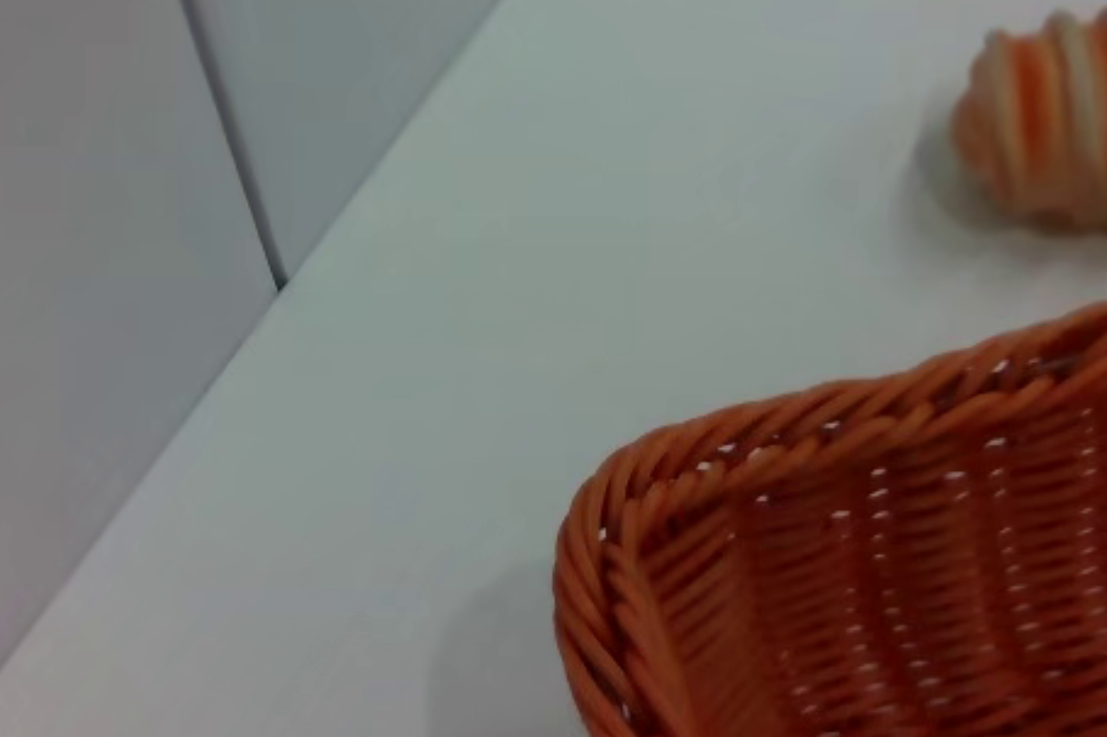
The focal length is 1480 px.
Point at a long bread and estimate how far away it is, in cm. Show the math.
Pixel: (1059, 120)
Endpoints: (1049, 18), (1049, 227)
Size in the image = 227 − 18 = 209 px
Actual size ≈ 5.8 cm
Depth = focal length × actual size / size in the image = 1480 × 5.8 / 209 = 41.1 cm
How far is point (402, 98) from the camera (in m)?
0.47
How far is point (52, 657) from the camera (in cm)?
38.9
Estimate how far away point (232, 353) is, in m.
0.43
